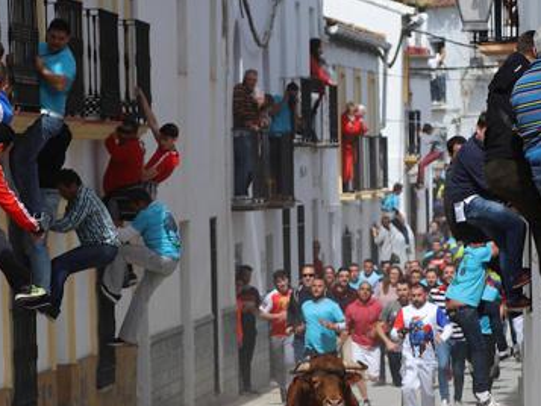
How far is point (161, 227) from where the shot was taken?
2229 centimetres

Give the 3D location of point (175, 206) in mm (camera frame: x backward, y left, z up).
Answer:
(-30237, 1307, -52)

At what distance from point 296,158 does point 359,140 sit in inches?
328

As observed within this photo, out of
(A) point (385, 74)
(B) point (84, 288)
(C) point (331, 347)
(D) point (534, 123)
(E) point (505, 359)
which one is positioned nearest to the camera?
(D) point (534, 123)

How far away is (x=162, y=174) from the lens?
2367 cm

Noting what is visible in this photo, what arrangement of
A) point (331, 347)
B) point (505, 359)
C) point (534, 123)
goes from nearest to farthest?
point (534, 123), point (331, 347), point (505, 359)

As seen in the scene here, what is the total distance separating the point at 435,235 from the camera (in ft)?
186

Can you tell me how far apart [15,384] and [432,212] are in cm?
4629

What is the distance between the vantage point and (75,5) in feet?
77.2

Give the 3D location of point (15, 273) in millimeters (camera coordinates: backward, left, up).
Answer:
(-16066, 1849, -512)

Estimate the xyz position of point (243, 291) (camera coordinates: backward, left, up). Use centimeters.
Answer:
(-3473, 43, -140)

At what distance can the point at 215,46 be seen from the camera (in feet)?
111

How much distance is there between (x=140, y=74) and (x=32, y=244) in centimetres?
934

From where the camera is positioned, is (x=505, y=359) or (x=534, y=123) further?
(x=505, y=359)

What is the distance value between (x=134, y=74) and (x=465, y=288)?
15.6 feet

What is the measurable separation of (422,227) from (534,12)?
152ft

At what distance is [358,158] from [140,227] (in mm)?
29088

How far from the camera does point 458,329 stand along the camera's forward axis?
2822 cm

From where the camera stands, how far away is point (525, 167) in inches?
526

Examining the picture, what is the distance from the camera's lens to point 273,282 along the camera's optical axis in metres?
38.5

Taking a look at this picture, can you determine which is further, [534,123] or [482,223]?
[482,223]

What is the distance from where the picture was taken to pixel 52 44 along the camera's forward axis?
20023 millimetres

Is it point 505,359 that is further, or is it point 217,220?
point 505,359
